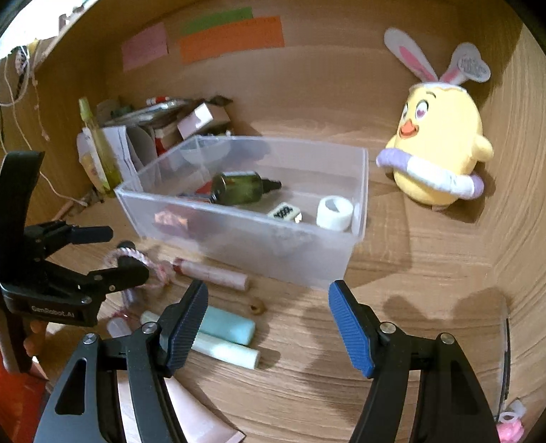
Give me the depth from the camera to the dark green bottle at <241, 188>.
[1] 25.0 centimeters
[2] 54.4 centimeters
[1] 25.0 centimeters
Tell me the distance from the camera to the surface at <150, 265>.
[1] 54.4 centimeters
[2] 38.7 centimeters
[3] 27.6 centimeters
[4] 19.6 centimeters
[4] 19.6 centimeters
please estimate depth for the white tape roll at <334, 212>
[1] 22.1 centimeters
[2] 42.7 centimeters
[1] 22.1 centimeters
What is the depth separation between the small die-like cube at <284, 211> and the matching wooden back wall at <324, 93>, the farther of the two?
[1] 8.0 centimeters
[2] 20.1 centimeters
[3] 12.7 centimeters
[1] 8.0 centimeters
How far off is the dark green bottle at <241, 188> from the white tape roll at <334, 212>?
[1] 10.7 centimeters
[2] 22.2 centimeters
[1] 10.7 centimeters
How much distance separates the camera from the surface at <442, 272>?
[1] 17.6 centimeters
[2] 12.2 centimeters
[1] 17.6 centimeters
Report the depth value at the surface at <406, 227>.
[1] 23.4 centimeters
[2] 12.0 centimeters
[1] 23.4 centimeters
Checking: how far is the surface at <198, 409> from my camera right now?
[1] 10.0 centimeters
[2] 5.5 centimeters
[1] 10.0 centimeters
